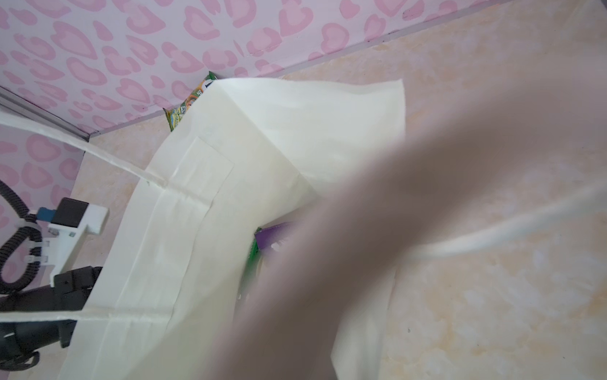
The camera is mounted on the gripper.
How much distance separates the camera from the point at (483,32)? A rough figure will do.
approx. 39 centimetres
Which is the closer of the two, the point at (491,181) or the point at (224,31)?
the point at (491,181)
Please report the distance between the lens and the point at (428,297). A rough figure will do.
approx. 30 centimetres
